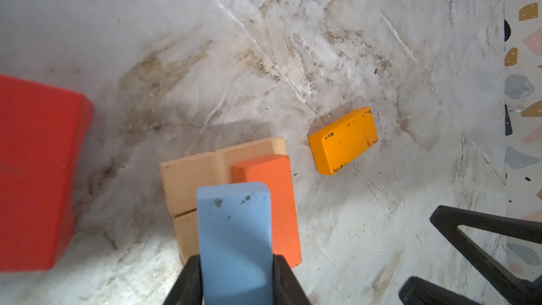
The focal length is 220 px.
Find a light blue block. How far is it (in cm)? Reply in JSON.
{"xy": [234, 209], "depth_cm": 8.5}
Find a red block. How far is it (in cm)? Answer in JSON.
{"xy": [8, 219], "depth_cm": 7.2}
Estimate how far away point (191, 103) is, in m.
0.127
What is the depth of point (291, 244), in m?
0.125
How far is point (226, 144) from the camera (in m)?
0.137
